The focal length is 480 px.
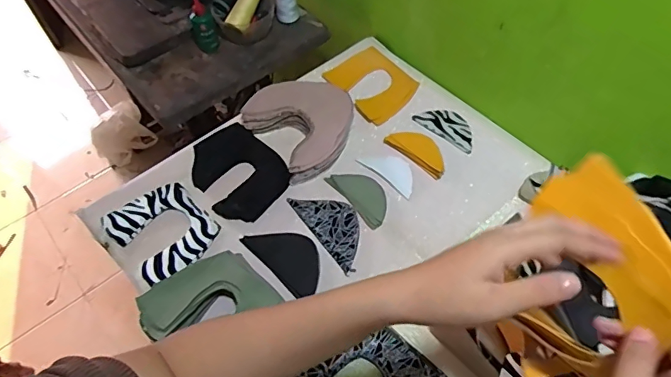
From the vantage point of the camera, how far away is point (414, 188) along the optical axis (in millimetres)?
743

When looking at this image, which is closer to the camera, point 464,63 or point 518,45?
point 518,45

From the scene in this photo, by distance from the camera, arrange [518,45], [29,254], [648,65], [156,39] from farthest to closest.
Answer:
[29,254] > [156,39] > [518,45] > [648,65]

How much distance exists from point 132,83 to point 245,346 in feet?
2.330

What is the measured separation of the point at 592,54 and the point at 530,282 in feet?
1.380

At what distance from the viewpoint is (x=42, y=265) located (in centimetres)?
149.1

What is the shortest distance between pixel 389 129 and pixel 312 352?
527 millimetres

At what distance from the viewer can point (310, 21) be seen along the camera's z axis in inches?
38.64

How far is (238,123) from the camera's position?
2.632ft

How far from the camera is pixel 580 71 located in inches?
24.28

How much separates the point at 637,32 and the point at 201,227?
612mm

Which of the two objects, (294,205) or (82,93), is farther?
(82,93)

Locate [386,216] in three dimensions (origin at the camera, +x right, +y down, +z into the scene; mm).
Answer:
(76, 42, 719)

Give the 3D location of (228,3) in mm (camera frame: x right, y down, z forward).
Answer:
(-210, -365, 948)

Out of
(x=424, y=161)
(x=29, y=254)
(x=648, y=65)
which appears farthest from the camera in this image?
(x=29, y=254)

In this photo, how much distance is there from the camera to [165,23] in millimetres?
967

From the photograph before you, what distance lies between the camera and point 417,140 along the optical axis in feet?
2.593

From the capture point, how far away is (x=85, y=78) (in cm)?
203.2

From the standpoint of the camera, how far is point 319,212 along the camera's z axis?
728mm

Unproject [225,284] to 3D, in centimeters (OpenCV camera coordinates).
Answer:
(-14.6, 12.7, 63.9)

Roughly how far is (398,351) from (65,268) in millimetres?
1269

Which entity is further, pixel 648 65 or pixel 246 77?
pixel 246 77

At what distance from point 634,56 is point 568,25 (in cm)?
9.2
